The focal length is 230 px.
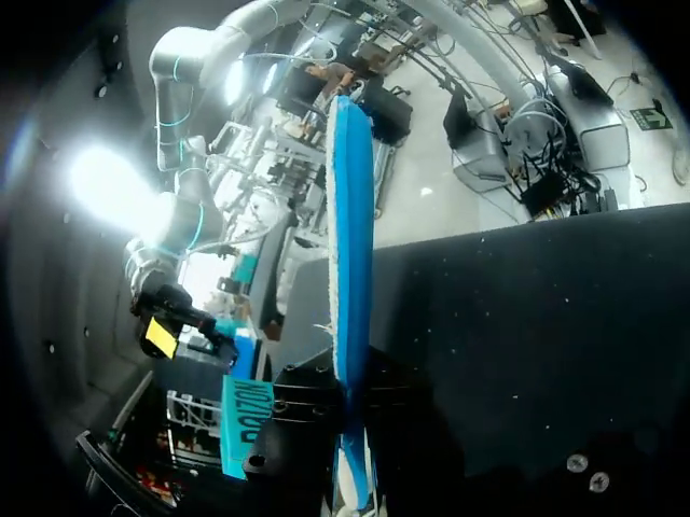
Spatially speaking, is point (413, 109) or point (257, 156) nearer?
point (257, 156)

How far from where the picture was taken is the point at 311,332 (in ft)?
1.526

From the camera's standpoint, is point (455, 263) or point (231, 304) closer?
point (455, 263)

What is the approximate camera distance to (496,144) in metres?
0.639

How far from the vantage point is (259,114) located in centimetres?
414.5

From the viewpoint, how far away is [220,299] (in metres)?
4.283

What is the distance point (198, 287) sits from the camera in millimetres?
4075

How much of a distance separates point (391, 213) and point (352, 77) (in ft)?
4.687

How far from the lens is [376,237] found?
1740 millimetres

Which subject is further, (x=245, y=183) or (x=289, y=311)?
(x=245, y=183)

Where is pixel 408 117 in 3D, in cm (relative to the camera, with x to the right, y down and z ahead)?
(52.6, -137.6, 175.1)

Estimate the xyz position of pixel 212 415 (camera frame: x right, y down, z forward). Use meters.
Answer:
(-2.543, 2.746, 2.922)

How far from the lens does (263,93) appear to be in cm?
391.6

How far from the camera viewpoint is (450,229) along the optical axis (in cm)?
111.7

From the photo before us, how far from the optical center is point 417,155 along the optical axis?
156.0 cm

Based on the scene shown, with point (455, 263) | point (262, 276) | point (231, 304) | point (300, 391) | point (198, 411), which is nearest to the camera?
point (300, 391)

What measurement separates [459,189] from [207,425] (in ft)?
16.289

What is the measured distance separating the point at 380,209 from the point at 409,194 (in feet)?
1.085

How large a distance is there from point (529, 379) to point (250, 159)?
6.132ft

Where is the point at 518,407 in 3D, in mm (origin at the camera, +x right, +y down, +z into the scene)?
(121, 103, 107)

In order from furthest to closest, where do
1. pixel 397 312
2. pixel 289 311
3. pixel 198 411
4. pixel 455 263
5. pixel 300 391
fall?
1. pixel 198 411
2. pixel 289 311
3. pixel 397 312
4. pixel 455 263
5. pixel 300 391

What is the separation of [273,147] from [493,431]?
2.120 m

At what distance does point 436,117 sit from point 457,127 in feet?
3.385
